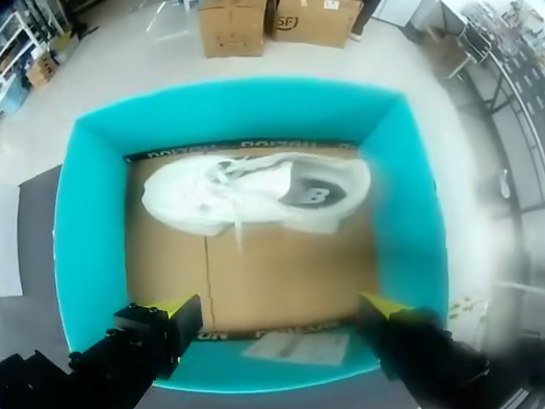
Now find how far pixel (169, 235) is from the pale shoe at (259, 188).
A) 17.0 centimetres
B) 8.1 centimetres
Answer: A)
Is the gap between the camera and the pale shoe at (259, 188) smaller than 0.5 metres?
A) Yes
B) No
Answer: A)
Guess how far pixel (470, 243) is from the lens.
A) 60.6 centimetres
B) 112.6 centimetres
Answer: B)
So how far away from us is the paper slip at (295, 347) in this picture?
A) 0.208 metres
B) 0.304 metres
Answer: A)
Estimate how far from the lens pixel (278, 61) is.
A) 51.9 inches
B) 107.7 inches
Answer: A)
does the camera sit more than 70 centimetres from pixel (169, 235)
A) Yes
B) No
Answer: B)
